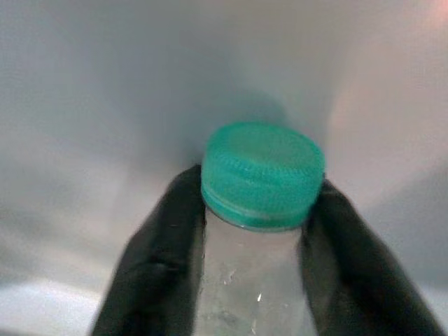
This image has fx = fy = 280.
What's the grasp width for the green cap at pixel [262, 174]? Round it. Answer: 3 cm
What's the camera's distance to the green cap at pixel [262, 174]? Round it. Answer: 7 cm
